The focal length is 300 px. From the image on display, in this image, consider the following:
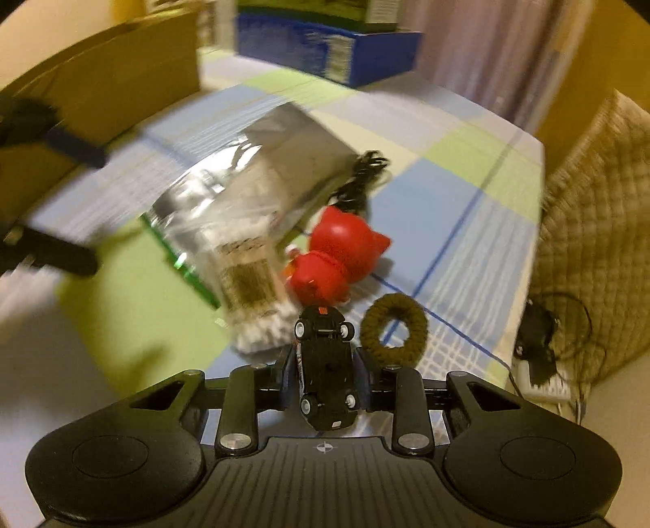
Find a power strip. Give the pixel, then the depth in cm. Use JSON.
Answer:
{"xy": [544, 386], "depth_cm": 46.5}

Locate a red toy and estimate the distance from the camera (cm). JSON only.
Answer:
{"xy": [333, 264], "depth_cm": 17.6}

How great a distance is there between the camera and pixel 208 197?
0.178m

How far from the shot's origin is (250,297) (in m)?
0.159

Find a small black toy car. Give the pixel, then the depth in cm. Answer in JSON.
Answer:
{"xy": [325, 374], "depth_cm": 12.7}

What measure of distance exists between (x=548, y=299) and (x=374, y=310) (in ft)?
1.743

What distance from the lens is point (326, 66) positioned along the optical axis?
375 mm

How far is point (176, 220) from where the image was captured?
17.3cm

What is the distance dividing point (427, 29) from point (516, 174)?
1.179 meters

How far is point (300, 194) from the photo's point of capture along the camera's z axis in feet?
0.720

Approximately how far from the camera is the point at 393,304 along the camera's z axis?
0.602 ft

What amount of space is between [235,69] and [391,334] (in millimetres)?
488

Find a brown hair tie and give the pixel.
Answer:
[394, 333]

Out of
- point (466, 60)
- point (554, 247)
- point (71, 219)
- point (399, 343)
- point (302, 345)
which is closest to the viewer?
point (302, 345)

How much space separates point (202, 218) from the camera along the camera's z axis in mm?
172

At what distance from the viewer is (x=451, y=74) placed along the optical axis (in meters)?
1.034

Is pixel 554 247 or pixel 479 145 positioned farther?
pixel 554 247

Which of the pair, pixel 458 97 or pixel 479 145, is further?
pixel 458 97

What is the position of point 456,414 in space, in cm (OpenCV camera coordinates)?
(3.6, 3.7, 7.2)

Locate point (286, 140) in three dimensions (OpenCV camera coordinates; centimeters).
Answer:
(-2.8, -10.5, 20.9)
